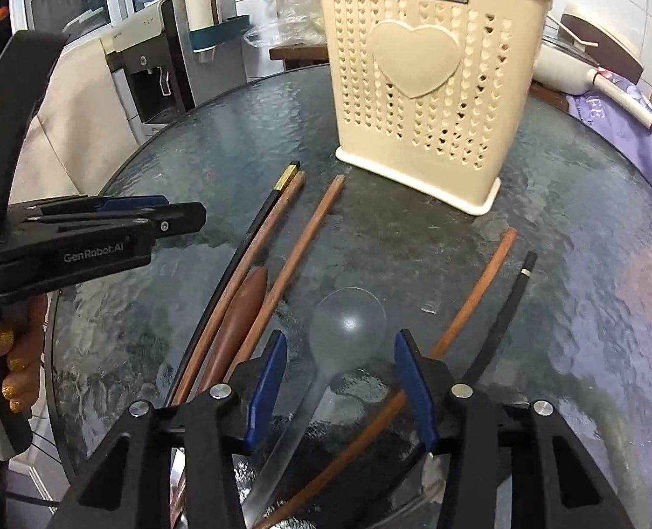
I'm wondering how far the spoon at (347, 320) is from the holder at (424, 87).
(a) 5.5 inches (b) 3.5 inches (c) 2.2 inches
a
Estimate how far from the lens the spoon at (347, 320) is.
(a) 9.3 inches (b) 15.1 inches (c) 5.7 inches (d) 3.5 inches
c
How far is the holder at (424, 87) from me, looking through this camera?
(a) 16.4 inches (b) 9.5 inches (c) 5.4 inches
c
